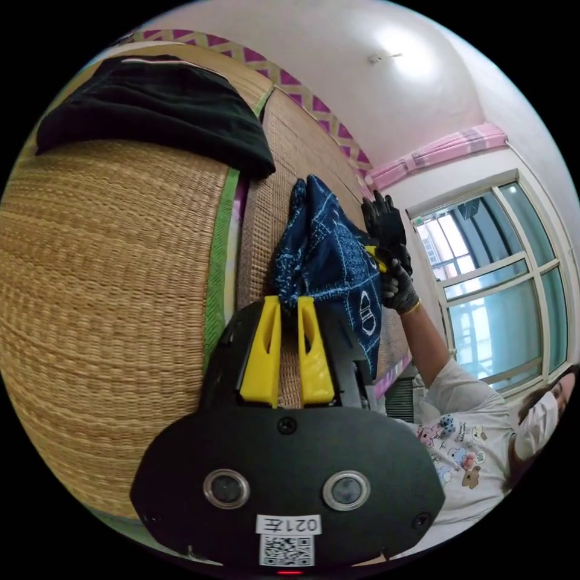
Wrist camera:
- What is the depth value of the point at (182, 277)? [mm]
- 101 mm
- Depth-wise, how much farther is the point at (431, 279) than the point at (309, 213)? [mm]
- 825 mm
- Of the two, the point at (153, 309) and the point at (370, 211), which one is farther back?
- the point at (370, 211)
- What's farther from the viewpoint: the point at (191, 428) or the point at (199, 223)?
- the point at (199, 223)
